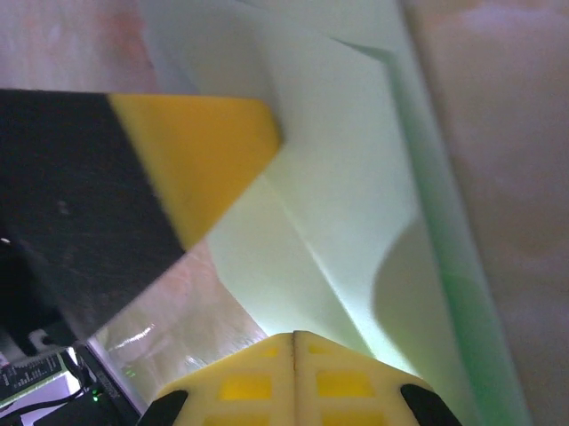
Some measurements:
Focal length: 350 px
Prompt: Which is closer: pixel (379, 18), pixel (182, 40)?
Response: pixel (379, 18)

Prompt: Tell me the distance from the viewpoint to pixel (446, 283). Measure in cm. Digits only.
Response: 7.5

Prompt: How far is pixel (456, 232) from pixel (379, 18) (cm)? Digits only.
Response: 4.7

Prompt: What distance separates pixel (487, 201) from the camera (cm)? Digits only.
Response: 6.5

Prompt: From the camera's point of view, is pixel (357, 379) more than 4 cm away? Yes or no?
Response: yes

Prompt: How far back from the lens is pixel (486, 304) (cm)? Digits only.
Response: 7.0

